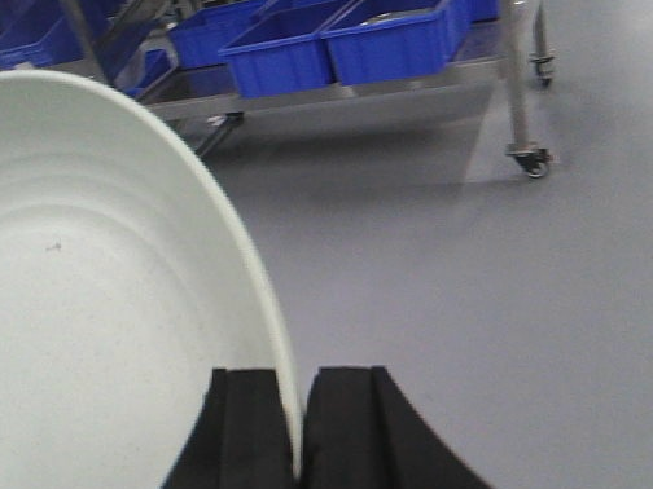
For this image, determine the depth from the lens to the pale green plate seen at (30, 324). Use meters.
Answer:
0.20 m.
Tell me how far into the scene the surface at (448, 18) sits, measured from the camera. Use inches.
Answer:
72 in.
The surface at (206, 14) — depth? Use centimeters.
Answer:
270 cm.
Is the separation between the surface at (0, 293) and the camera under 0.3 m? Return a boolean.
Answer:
True
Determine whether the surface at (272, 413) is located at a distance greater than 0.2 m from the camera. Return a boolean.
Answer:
False
